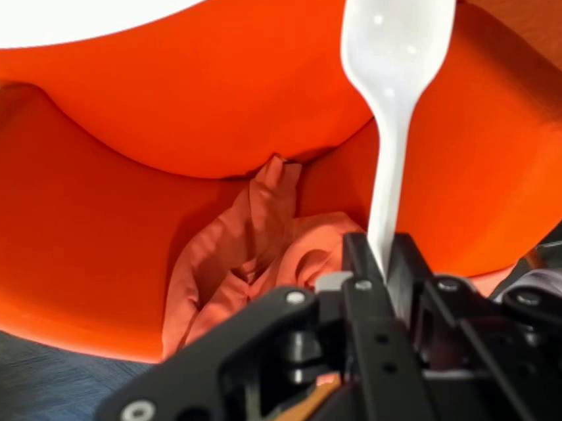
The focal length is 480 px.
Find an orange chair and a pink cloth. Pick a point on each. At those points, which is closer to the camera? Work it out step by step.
Orange chair: at (60, 230), depth ≈ 76.3 cm
Pink cloth: at (258, 250), depth ≈ 92.4 cm
Compare the depths: 76.3 < 92.4
Answer: orange chair
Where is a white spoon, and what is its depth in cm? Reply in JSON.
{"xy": [398, 41], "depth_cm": 17.9}
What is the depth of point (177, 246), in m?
0.905
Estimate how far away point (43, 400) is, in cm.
305.5
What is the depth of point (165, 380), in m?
0.092
